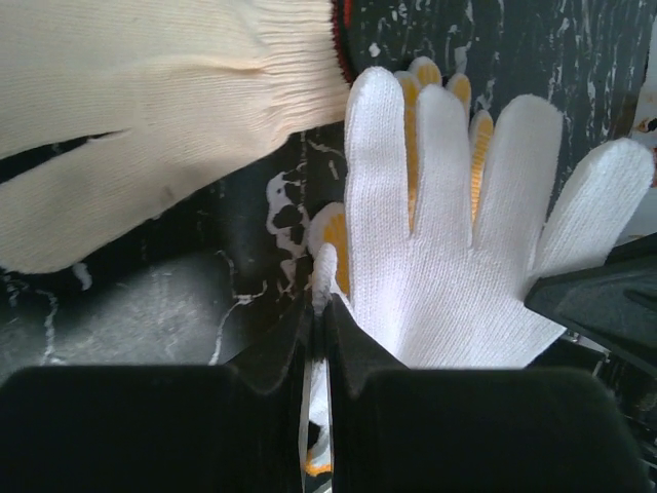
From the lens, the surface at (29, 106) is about 116 mm away.
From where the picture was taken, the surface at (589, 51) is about 382 mm away.
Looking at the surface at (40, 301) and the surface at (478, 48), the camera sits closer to the surface at (40, 301).
